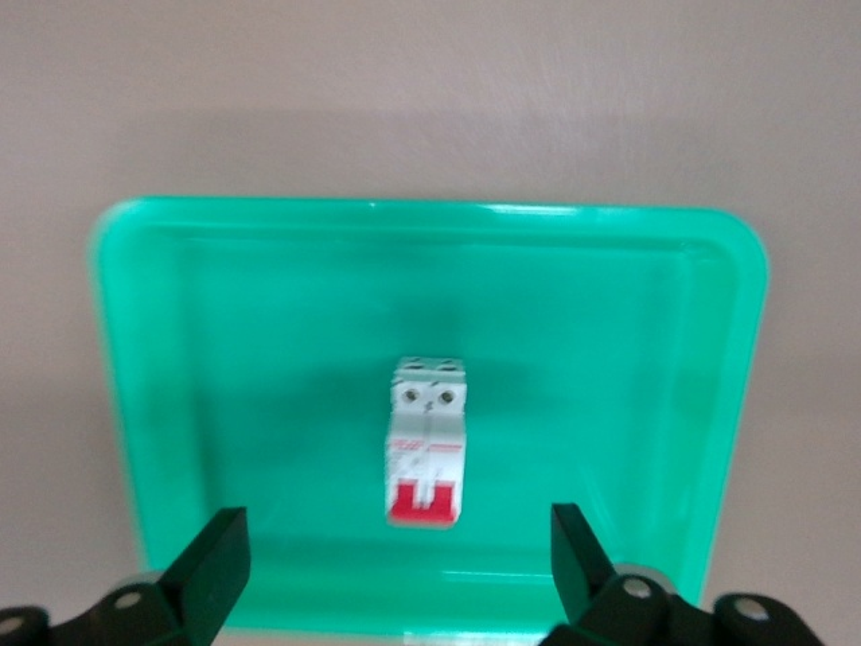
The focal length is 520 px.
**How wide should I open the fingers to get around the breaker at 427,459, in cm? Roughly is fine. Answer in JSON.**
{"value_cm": 4}

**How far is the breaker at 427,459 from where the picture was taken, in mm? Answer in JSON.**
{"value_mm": 247}

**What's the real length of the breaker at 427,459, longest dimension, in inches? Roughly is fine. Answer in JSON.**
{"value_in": 3}

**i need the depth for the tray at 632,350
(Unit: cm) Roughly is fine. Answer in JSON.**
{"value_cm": 30}

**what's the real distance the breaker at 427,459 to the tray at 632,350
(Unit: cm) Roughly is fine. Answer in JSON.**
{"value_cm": 14}

